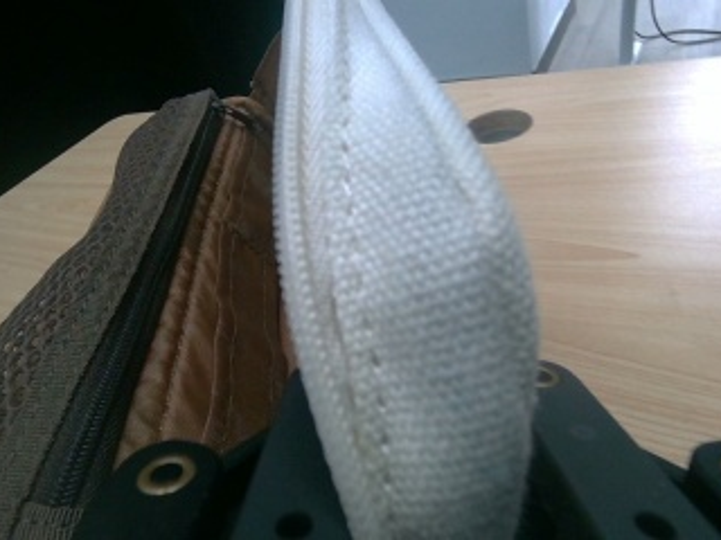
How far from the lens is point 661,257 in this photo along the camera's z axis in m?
0.227

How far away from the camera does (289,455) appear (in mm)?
63

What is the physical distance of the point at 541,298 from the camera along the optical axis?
9.05 inches

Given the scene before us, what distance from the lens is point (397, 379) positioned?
60 mm

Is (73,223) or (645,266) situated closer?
(645,266)

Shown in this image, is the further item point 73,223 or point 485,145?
point 73,223

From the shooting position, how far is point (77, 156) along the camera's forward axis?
23.43 inches

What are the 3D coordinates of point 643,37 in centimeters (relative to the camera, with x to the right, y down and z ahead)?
(104.1, -85.9, 178.6)

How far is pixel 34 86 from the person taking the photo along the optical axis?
24.63 inches

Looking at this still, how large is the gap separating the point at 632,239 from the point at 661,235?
1.3cm

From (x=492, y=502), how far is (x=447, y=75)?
191.3 cm

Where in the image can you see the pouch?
(113, 372)

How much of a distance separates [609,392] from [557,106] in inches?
9.57

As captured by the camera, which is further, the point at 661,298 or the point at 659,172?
the point at 659,172

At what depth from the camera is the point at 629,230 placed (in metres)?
0.245

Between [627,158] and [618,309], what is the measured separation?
0.396ft

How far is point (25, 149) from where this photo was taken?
0.638 m

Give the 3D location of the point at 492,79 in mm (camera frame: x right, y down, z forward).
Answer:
(114, -164, 421)
